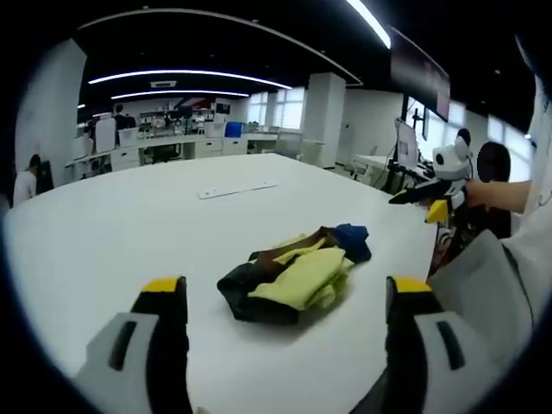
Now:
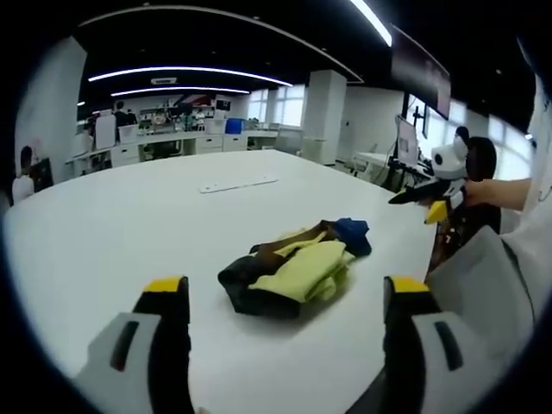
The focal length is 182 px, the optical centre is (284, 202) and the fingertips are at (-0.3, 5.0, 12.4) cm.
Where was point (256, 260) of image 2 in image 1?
[255, 268]
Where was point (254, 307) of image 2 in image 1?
[253, 314]
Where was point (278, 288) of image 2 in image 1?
[277, 296]
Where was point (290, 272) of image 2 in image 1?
[289, 279]
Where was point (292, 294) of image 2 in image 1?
[291, 302]
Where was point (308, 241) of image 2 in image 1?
[307, 248]
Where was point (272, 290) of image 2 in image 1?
[271, 298]
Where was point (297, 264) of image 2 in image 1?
[297, 272]
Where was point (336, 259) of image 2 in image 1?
[336, 266]
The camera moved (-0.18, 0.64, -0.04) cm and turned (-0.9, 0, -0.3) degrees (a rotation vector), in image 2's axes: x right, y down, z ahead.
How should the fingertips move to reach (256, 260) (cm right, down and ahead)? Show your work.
Same point in image 1: (255, 268)
Lens distortion: small
With the camera's turn undone = (255, 268) rotated by (0.9, 0, 0.3) degrees = (255, 265)
Parallax in y = 265 − 260 = 5 px, too small to triangulate
Estimated depth ≈ 24.0 cm
Right of the camera ≈ -3.9 cm
Down from the camera ≈ 8.0 cm
From the fingertips = (right, down, depth) − fingertips = (-3.9, 8.0, 24.0) − (-0.3, 5.0, 12.4) = (-3.6, 3.0, 11.6) cm
Between the fingers? no
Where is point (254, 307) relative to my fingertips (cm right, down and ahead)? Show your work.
Same point in image 1: (253, 314)
Lens distortion: too large to triangulate
Estimated depth ≈ 19.2 cm
Right of the camera ≈ -3.7 cm
Down from the camera ≈ 12.6 cm
From the fingertips = (right, down, depth) − fingertips = (-3.7, 12.6, 19.2) − (-0.3, 5.0, 12.4) = (-3.4, 7.6, 6.8) cm
Between the fingers? no
